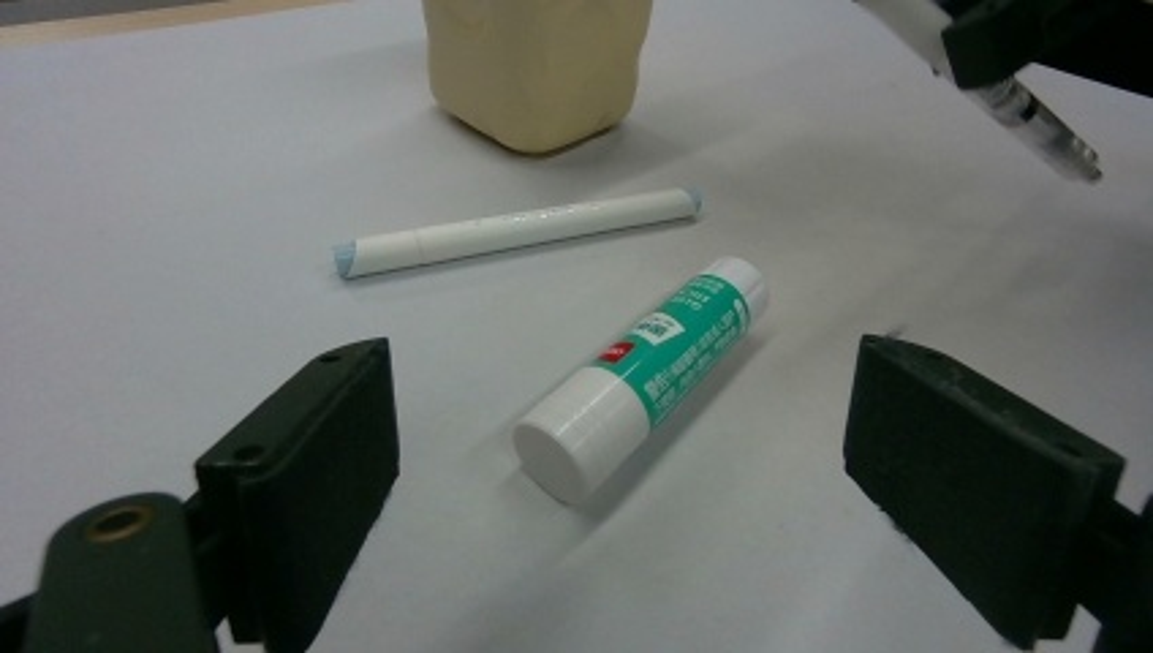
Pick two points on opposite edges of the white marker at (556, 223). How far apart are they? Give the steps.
Actual size: about 14.5 cm
Edges: (335, 261), (700, 200)
Size in the image = sqrt((700 - 335)^2 + (261 - 200)^2) = 370 px
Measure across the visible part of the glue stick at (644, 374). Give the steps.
Actual size: about 2.5 cm
Edges: (613, 343), (676, 406)
Size in the image = sqrt((676 - 613)^2 + (406 - 343)^2) = 89 px
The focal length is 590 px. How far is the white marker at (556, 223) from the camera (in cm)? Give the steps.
Depth = focal length * actual size / size in the image = 590 * 14.5 / 370 = 23.1 cm
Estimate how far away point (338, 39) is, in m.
0.359
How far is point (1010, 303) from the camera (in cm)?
23.8
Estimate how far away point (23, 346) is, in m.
0.173
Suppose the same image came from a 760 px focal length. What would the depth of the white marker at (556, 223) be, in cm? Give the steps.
Depth = focal length * actual size / size in the image = 760 * 14.5 / 370 = 29.8 cm
